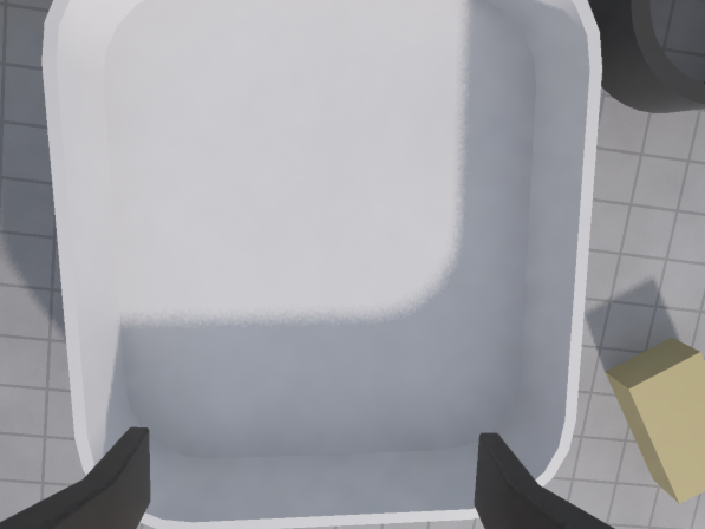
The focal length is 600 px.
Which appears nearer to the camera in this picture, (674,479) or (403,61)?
(403,61)

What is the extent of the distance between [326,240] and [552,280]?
0.368ft

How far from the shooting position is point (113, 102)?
0.943 feet

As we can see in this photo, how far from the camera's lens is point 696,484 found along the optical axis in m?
0.328

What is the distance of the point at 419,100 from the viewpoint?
30.0 centimetres

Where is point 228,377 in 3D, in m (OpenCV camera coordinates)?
(-0.065, 0.059, 0.317)

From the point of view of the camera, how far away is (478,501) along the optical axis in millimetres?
148

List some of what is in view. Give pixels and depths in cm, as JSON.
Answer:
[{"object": "block", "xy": [674, 417], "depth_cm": 32.0}, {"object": "bin", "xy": [321, 236], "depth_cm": 30.8}]

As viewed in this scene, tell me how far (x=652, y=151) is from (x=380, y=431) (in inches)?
8.18

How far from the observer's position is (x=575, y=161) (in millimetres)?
261

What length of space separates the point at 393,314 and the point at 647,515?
0.200 meters

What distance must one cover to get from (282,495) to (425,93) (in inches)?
8.20

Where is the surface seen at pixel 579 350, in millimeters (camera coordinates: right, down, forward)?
(101, 38, 270)

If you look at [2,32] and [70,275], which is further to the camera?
[2,32]

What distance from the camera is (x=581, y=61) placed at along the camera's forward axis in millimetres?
253

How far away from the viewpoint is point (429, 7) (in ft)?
0.959

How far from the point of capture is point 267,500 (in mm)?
286

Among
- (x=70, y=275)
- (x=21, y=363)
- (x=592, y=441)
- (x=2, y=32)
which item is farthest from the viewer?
(x=592, y=441)
